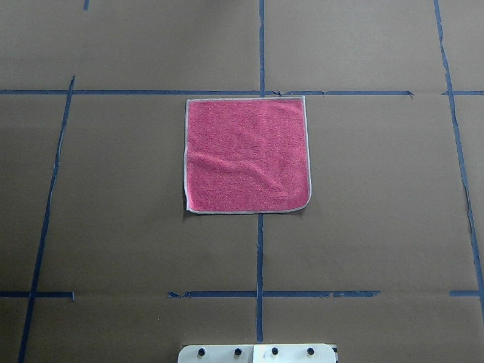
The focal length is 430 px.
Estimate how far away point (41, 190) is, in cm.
81.9
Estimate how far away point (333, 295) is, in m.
0.759
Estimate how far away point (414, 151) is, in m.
0.856
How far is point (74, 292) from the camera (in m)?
0.755
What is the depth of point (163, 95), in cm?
89.3
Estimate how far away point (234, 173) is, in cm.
82.9
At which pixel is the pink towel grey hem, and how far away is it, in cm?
(242, 155), 84.6 cm
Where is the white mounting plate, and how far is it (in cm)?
(295, 353), 71.0 cm
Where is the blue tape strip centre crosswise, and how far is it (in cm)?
(53, 92), 89.5 cm
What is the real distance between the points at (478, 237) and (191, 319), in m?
0.542
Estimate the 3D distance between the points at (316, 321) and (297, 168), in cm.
27.9
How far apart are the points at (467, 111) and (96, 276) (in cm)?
79.4
